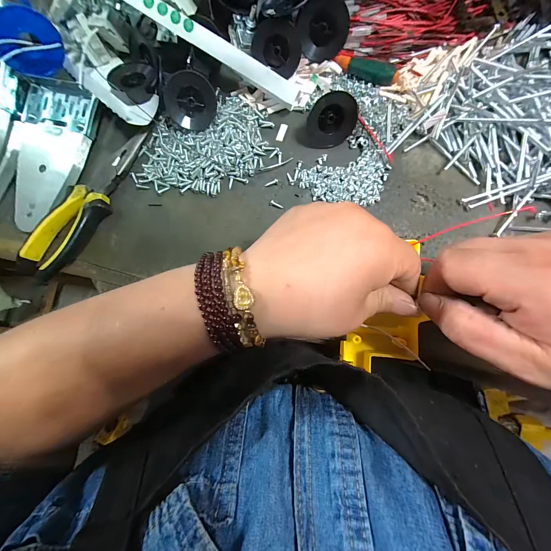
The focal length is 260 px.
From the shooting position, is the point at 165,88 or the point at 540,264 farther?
the point at 165,88

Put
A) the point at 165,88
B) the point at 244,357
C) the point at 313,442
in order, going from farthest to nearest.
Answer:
the point at 165,88 → the point at 244,357 → the point at 313,442

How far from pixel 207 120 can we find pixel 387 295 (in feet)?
0.802

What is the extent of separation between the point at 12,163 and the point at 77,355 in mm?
290

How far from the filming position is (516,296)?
12.4cm

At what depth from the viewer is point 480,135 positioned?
25.1 centimetres

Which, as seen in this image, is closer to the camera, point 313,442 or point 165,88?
point 313,442

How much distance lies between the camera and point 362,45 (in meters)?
0.271

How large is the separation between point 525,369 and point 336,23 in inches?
12.27

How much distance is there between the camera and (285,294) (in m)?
0.129

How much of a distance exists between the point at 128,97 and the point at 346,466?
0.373 meters

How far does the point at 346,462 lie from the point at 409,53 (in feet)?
1.188

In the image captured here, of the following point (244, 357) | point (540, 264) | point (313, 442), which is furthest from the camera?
point (244, 357)

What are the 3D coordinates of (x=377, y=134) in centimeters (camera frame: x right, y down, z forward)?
(10.0, -14.0, 26.2)

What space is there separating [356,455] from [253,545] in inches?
2.48

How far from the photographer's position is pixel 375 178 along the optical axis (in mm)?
257

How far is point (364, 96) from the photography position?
0.872 ft

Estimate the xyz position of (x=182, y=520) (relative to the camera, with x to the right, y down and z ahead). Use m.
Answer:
(-0.042, 0.108, 0.117)

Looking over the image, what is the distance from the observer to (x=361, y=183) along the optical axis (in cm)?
25.8

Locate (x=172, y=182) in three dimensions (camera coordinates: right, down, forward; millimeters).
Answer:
(-110, -99, 275)

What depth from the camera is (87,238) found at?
0.267m

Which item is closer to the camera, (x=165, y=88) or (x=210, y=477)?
(x=210, y=477)

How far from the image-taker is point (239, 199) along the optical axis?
0.894ft
